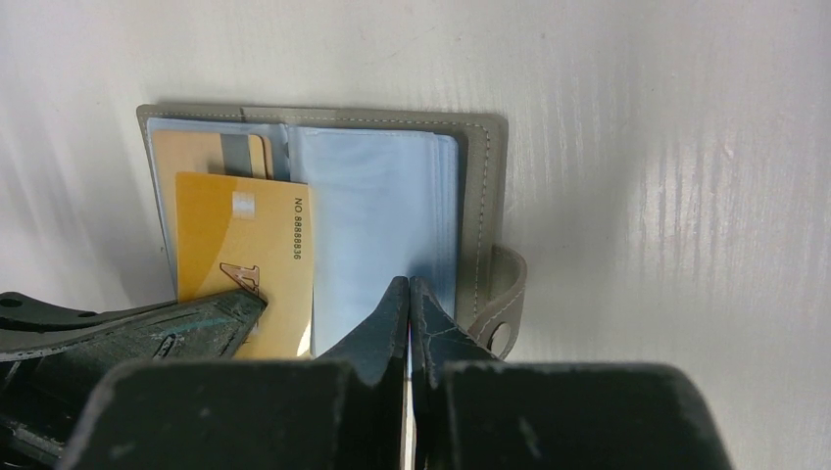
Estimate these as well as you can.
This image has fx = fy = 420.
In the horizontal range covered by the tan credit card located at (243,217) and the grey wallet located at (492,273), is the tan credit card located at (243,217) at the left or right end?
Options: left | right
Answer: left
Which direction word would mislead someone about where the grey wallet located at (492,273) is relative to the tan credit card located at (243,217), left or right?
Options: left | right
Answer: left
